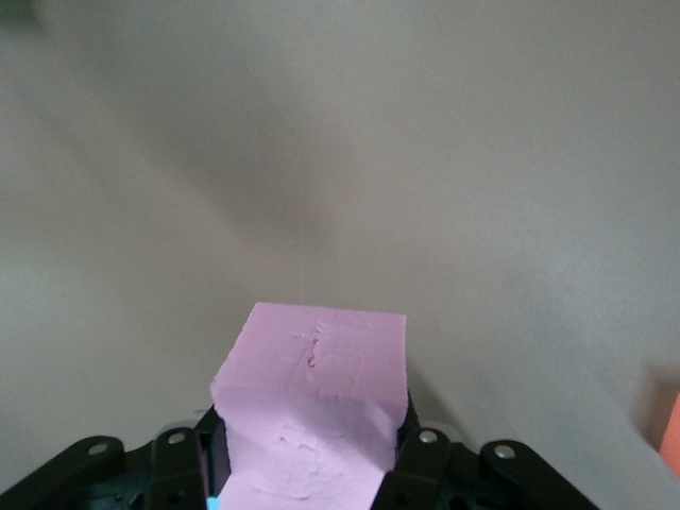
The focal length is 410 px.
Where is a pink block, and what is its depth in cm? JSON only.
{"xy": [310, 397], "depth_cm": 12.5}
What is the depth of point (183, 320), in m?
0.37
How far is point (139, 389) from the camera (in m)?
0.40
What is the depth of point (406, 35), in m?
0.28
